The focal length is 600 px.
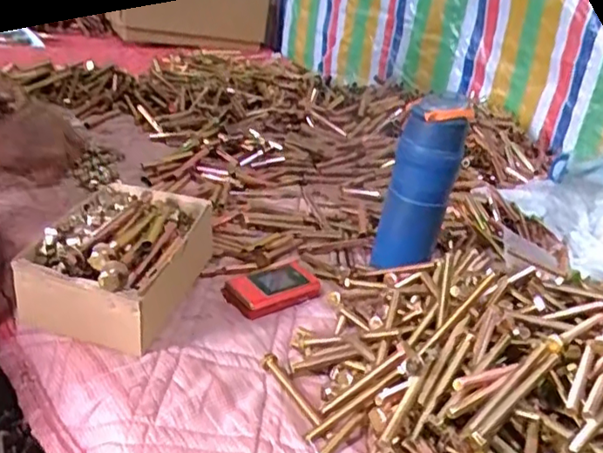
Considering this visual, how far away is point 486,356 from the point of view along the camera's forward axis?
0.50 meters

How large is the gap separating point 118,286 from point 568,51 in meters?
0.96

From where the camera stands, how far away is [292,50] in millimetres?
1993

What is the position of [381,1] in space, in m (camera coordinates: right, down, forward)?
(0.199, -0.564, 1.508)

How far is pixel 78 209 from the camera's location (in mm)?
611

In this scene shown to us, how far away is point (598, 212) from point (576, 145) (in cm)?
23.1

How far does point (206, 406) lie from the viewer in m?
0.51

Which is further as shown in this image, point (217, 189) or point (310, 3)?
point (310, 3)

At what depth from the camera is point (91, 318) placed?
55.2cm

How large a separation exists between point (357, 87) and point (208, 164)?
51.8cm

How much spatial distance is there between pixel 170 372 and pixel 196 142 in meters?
0.51

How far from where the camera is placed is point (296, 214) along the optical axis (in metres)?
0.84

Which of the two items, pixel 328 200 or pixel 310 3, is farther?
pixel 310 3

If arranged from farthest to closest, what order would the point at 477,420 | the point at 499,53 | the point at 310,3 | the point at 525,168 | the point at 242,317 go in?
the point at 310,3
the point at 499,53
the point at 525,168
the point at 242,317
the point at 477,420

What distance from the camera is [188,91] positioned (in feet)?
4.02

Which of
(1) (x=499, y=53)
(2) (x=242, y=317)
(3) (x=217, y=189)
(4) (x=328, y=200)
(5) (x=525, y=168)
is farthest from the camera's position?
(1) (x=499, y=53)

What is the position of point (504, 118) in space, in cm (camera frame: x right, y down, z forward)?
(39.9, -21.2, 118.7)

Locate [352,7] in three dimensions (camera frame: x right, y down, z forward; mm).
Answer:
(132, -566, 1557)

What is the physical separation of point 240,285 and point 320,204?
317 mm

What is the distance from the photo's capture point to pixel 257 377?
56.3cm

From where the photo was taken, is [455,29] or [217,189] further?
[455,29]

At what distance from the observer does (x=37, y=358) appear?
22.69 inches

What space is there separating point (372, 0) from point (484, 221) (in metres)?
0.81
